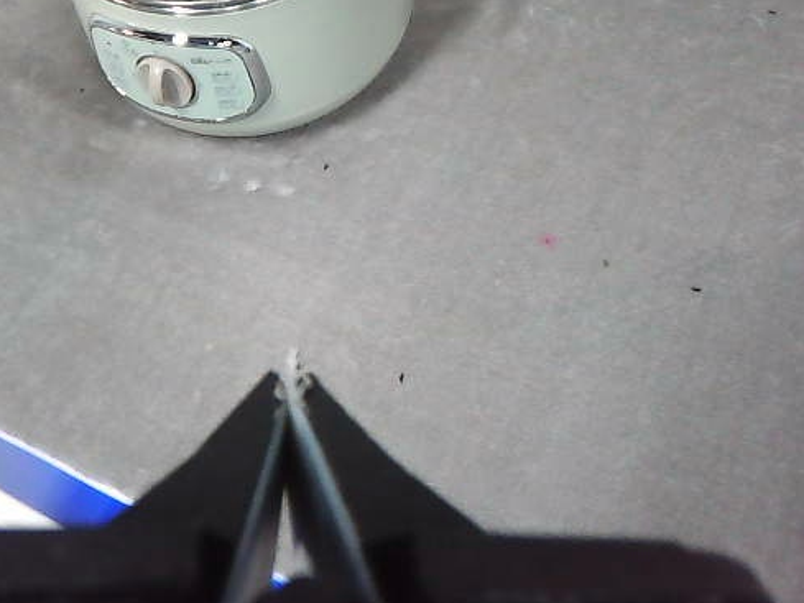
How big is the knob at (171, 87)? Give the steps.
True span ≈ 3.9 cm
Edges: (150, 56), (183, 105)
Span in the image = sqrt((183 - 150)^2 + (105 - 56)^2) = 59 px
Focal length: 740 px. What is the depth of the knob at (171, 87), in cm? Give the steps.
Distance from the camera = focal length * true span / span in the image = 740 * 3.9 / 59 = 48.9 cm
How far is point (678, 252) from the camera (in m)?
0.46
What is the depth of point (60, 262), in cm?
51.6
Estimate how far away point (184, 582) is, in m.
0.05
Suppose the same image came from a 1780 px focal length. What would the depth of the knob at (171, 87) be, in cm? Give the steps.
Distance from the camera = focal length * true span / span in the image = 1780 * 3.9 / 59 = 117.7 cm
